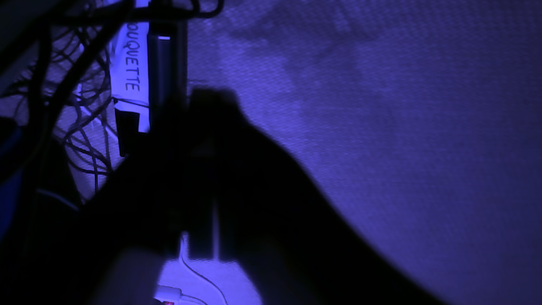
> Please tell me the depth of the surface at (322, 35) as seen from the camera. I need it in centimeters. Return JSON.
{"estimate_cm": 41.6}
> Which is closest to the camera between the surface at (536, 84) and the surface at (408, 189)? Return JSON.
{"estimate": "surface at (536, 84)"}
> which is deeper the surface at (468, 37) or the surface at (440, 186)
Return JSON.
{"estimate": "surface at (440, 186)"}
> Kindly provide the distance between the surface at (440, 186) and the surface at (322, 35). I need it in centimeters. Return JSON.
{"estimate_cm": 25.8}
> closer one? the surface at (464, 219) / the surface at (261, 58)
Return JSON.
{"estimate": "surface at (261, 58)"}
